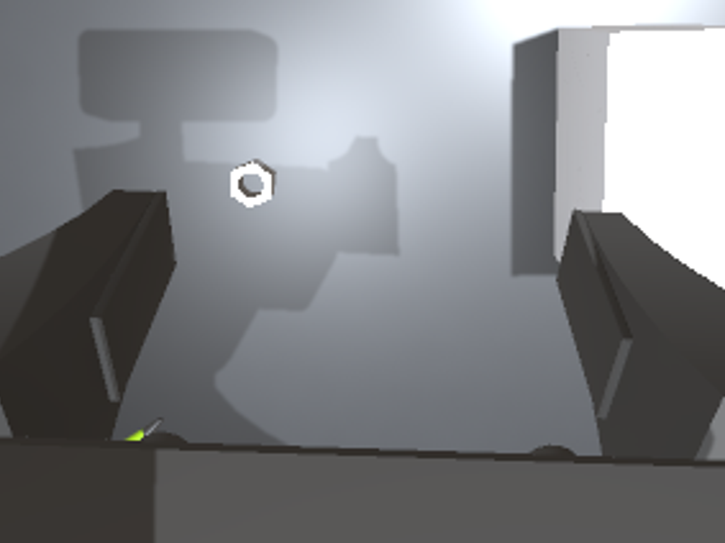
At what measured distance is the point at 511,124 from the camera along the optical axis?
261mm

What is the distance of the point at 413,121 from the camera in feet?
0.865

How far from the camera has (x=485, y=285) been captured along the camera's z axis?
288mm

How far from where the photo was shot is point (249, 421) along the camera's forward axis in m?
0.319

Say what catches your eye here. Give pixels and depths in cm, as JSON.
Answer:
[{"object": "nut", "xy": [244, 193], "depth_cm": 27.4}, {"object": "block", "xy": [664, 137], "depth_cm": 19.2}]

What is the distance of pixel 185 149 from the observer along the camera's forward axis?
0.275 metres

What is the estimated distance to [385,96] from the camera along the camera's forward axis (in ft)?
0.855
